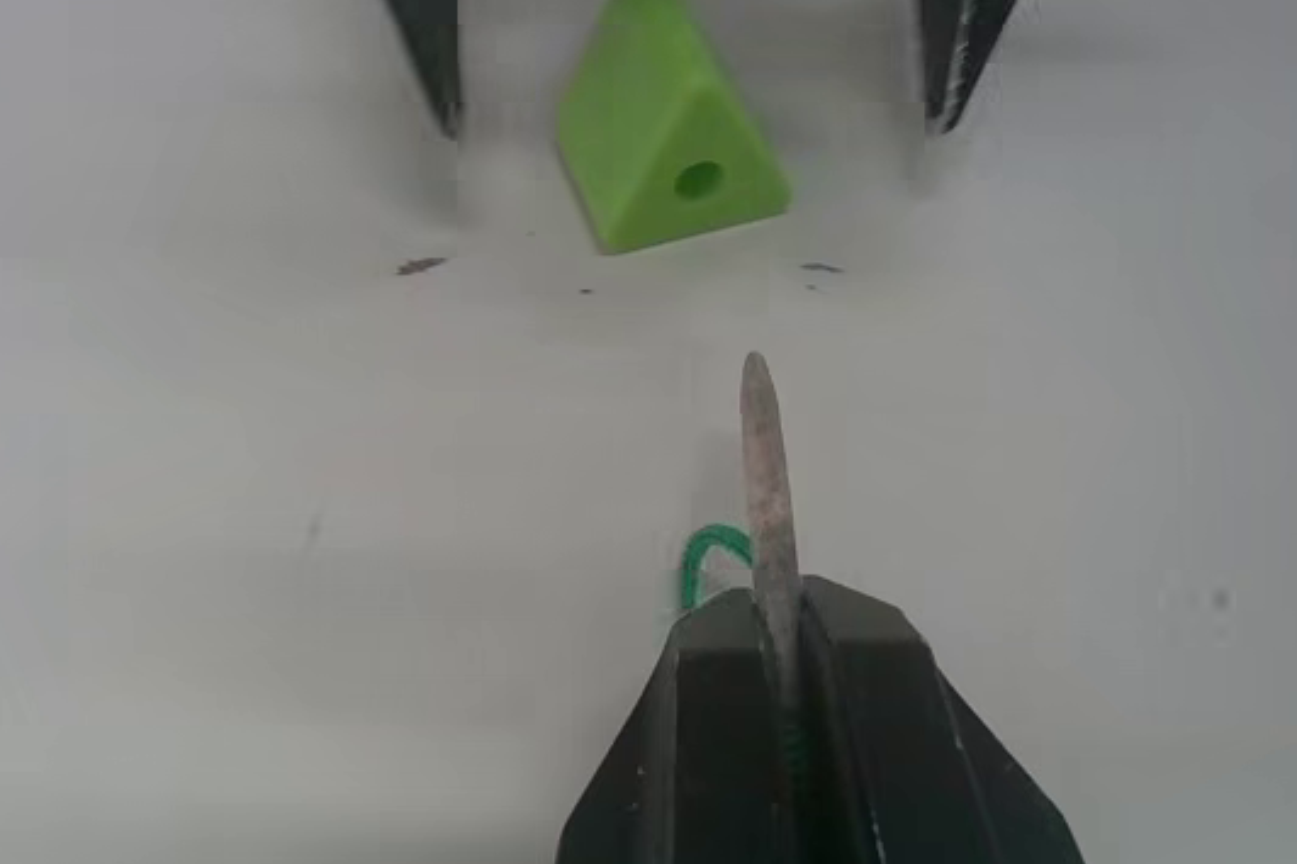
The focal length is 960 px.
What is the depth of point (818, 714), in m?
0.074
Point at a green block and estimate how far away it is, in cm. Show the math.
Location: (667, 154)
Edge pixels: (598, 23), (703, 232)
Size in pixels = √((703 − 598)² + (232 − 23)²) = 234 px
Real size ≈ 3.5 cm
Distance = focal length × real size / size in pixels = 960 × 3.5 / 234 = 14.4 cm
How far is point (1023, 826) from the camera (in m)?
0.065
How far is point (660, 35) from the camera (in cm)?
13.7
